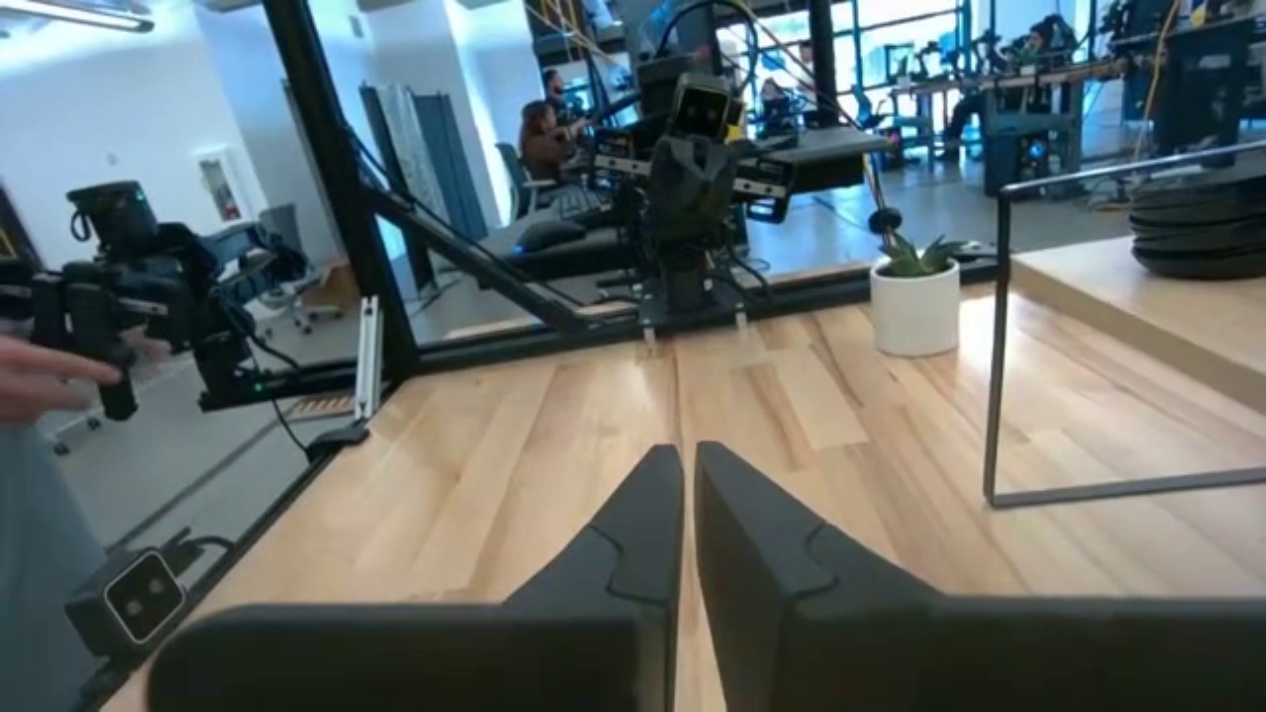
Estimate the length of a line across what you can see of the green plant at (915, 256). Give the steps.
Real span ~ 5.5 cm
Opposite edges: (884, 254), (949, 259)
Span in pixels = sqrt((949 - 884)**2 + (259 - 254)**2) = 65 px
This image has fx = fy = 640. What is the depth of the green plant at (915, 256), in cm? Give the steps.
Distance from the camera = focal length * real span / span in pixels = 640 * 5.5 / 65 = 54.2 cm
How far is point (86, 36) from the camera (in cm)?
380.8
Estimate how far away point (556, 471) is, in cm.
50.4
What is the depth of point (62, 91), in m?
3.75
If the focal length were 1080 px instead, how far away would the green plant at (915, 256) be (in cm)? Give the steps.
Distance from the camera = focal length * real span / span in pixels = 1080 * 5.5 / 65 = 91.4 cm
